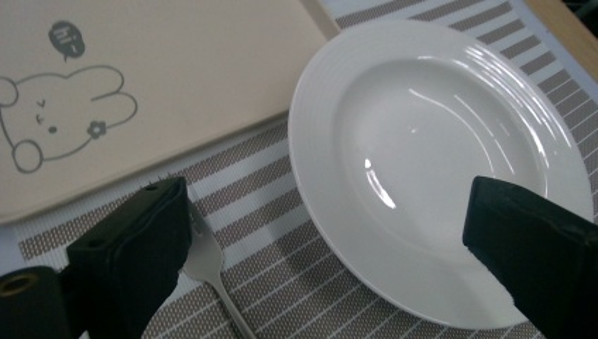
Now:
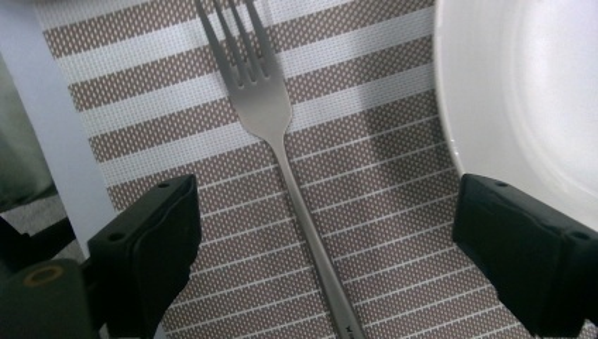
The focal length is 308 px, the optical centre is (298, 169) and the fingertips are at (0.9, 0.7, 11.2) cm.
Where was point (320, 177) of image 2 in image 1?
[256, 299]
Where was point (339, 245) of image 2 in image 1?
out of view
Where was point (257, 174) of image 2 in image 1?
[204, 311]
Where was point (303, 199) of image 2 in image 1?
[245, 322]
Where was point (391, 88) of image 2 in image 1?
[289, 221]
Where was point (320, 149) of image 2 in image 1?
[250, 276]
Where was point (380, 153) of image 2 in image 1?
[295, 268]
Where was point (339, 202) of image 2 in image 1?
[275, 317]
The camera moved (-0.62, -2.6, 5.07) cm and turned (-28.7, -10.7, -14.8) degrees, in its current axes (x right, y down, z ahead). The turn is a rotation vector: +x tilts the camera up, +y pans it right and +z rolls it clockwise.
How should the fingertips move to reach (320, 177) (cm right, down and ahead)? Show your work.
In image 1: (256, 299)
Lens distortion: small
Without the rotation = (256, 299) rotated by (28.7, 10.7, 14.8) degrees = (305, 132)
Shift in y = 132 - 177 = -45 px
Pixels from centre = 132 - 169 = -37 px
Depth = (focal length · move down - pixels from centre · move ahead) / shift = (308 · (-2.6) - (-37) · 5.07) / (-45) = (-800.8 - (-187.59)) / (-45) = -613.21 / (-45) = 13.6 cm
Right of the camera = (x - centre x) · depth / focal length = (320 - 298) · 13.6 / 308 = 1.0 cm
Down from the camera = (y - centre y) · depth / focal length = (177 - 169) · 13.6 / 308 = 0.4 cm
From the fingertips = (right, down, depth) - fingertips = (1.0, 0.4, 13.6) - (0.9, 0.7, 11.2) = (0.1, -0.3, 2.4) cm
Between the fingers? no
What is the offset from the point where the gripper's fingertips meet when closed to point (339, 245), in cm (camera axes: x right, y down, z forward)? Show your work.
In image 1: out of view, so can't triangulate
Depth ≈ 14.4 cm
Right of the camera = (x - centre x) · depth / focal length = (339 - 298) · 14.4 / 308 = 1.9 cm
Down from the camera = (y - centre y) · depth / focal length = (245 - 169) · 14.4 / 308 = 3.6 cm
From the fingertips = (right, down, depth) - fingertips = (1.9, 3.6, 14.4) - (0.9, 0.7, 11.2) = (1.0, 2.9, 3.2) cm
Between the fingers? no
